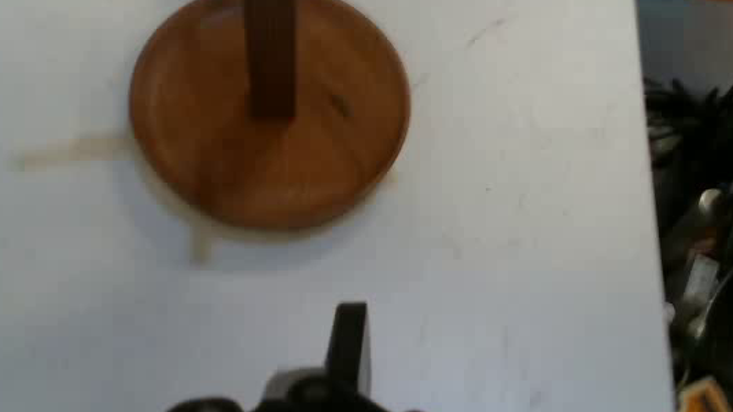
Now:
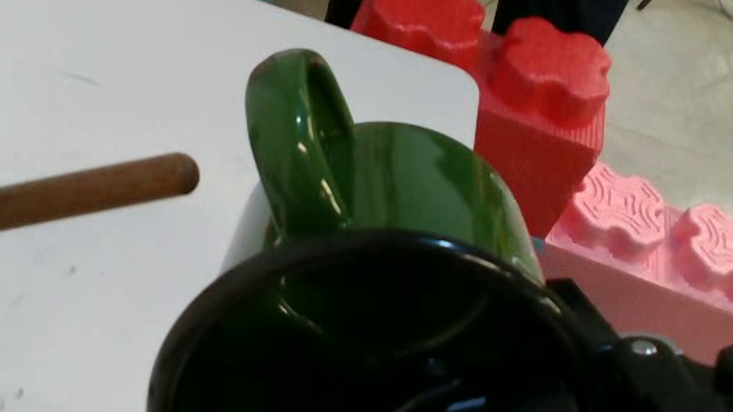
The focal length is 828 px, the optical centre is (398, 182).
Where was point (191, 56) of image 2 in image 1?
out of view
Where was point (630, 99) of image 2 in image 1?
out of view
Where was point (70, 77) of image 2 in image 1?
out of view
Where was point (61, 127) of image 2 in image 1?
out of view
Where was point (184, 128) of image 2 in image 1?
out of view
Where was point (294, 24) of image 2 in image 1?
out of view
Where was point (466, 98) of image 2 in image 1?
out of view
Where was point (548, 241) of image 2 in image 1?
out of view
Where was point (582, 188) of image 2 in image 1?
out of view
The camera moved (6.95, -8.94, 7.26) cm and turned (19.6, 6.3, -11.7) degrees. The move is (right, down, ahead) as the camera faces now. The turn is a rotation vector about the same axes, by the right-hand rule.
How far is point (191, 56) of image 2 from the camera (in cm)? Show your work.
Match in image 1: out of view, so can't triangulate
Depth by eye ≈ 65.9 cm
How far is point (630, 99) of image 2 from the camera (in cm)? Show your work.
Match in image 1: out of view, so can't triangulate
Depth by eye ≈ 184.8 cm
